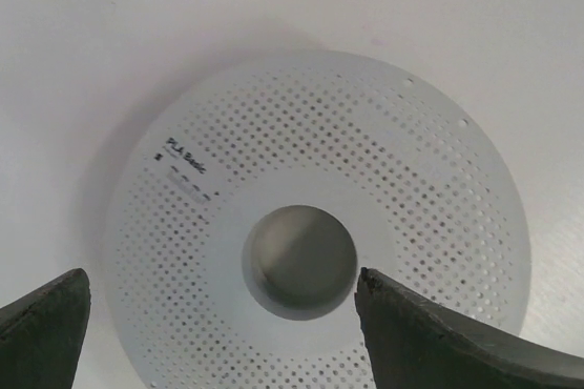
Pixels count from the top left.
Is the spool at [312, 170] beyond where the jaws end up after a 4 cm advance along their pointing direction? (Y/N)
Y
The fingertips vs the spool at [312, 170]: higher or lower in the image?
lower
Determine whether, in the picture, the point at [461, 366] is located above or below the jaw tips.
below
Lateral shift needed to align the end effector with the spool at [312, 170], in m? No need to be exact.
right: 0.04 m
